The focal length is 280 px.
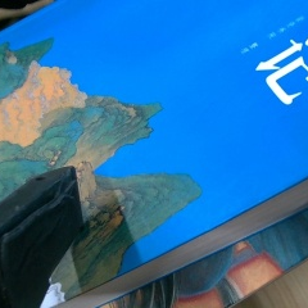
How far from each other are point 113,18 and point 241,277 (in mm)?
135

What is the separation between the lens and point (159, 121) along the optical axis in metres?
0.105

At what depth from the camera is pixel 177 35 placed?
0.403 feet

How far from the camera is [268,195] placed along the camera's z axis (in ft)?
0.250

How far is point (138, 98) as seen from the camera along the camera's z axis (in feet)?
0.377

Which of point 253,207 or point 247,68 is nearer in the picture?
point 253,207

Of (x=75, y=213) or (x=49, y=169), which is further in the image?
(x=49, y=169)

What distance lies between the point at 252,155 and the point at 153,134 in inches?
1.47

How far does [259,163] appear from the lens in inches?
3.20

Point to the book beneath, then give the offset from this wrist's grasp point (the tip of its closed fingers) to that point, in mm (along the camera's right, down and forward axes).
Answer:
(279, 247), offset (21, 27, -14)

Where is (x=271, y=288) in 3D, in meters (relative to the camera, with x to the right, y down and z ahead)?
(0.067, 0.077, 0.153)

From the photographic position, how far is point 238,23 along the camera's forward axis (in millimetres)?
111

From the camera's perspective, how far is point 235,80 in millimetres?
99

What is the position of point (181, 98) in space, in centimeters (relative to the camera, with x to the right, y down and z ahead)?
(1.1, -2.1, 10.6)

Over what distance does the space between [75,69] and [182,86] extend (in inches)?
2.33

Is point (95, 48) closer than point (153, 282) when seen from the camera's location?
No

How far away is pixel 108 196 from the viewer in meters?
0.088

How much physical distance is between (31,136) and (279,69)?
10.5 centimetres
